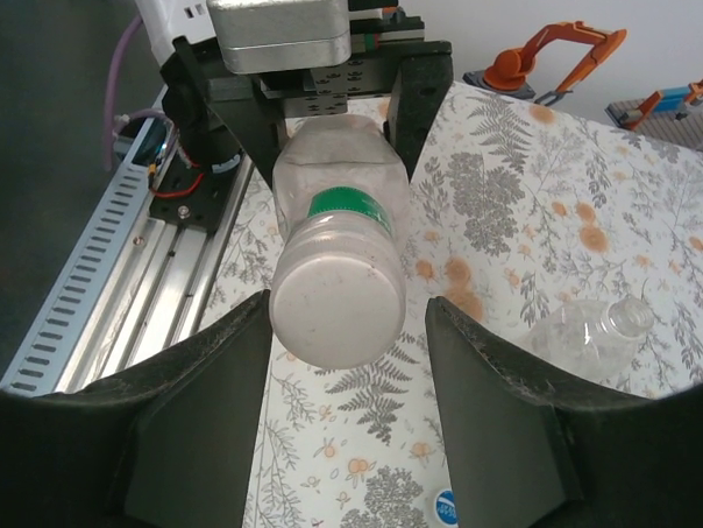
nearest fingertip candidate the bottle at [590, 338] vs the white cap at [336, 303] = the white cap
